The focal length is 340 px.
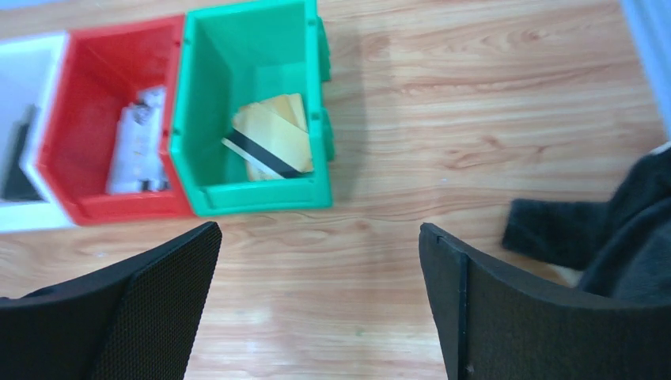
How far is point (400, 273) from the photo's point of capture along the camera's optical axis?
0.283 meters

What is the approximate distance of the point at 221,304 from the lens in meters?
0.298

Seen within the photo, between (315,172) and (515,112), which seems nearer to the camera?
(315,172)

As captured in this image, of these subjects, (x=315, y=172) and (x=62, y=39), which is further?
(x=62, y=39)

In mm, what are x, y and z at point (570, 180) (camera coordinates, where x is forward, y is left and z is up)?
(286, -201, 7)

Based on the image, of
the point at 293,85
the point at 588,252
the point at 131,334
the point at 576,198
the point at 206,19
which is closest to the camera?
the point at 131,334

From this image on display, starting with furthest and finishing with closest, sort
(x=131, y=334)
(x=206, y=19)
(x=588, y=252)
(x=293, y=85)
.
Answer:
(x=293, y=85) > (x=206, y=19) > (x=588, y=252) > (x=131, y=334)

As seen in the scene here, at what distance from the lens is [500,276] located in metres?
0.087

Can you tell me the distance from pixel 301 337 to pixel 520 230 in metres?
0.194

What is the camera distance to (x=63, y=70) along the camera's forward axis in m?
0.309

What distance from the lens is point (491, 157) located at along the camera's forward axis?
0.992 ft

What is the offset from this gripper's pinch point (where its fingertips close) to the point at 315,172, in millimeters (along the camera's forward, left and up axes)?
(116, 7, 32)

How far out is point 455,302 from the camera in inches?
4.24

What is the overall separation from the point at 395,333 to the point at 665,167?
21.1cm

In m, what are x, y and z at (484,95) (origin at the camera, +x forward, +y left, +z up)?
(0.323, -0.145, 0.088)

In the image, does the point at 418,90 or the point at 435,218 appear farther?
the point at 418,90

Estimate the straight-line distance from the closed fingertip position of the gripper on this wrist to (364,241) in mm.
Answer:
153

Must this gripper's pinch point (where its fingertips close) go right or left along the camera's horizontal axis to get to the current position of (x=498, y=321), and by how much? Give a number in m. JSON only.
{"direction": "right", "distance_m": 0.046}

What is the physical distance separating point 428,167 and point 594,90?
0.168 meters

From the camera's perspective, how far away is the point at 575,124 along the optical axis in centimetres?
30.0

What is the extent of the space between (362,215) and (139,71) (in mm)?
283

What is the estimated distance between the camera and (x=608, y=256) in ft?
0.707

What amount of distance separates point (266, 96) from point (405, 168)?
163 millimetres

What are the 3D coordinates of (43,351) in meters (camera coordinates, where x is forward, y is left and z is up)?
(0.060, 0.052, -0.029)

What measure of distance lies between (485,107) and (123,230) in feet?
1.219

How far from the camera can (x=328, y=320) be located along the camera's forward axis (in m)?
0.280

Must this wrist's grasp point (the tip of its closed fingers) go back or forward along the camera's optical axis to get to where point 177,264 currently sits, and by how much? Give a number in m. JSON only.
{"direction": "back", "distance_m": 0.039}
